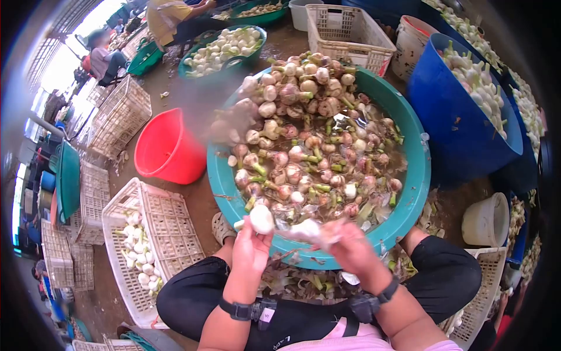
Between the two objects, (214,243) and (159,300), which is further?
(214,243)

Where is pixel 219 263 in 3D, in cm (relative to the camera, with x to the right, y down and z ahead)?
(-16.7, 24.5, 45.3)

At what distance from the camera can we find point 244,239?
32.5cm

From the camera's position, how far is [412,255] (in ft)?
1.212

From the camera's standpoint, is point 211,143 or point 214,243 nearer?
point 211,143

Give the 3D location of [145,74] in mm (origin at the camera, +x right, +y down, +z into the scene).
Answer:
(-1343, -1052, 1222)

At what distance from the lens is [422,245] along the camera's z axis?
1.125 feet

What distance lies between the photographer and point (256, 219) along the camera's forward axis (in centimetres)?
33.0

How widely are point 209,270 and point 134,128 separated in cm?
115.7

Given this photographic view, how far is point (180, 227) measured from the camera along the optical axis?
24.46 inches

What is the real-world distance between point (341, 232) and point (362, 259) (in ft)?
0.223

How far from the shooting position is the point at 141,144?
59.2 centimetres

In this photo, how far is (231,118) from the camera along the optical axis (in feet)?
1.820

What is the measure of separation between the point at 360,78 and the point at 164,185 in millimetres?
1051

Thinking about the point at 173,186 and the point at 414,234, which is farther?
the point at 173,186

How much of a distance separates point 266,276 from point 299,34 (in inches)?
58.57

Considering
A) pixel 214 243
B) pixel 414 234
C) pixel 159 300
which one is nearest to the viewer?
pixel 159 300

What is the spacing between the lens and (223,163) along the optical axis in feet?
1.871

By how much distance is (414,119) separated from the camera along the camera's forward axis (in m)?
0.486

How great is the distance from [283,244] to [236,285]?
0.874ft

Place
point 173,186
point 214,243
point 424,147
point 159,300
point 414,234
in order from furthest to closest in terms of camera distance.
point 173,186 → point 214,243 → point 424,147 → point 414,234 → point 159,300

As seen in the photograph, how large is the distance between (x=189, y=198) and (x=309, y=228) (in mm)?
664

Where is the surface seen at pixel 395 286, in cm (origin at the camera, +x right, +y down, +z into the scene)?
(21.4, 19.8, 22.8)
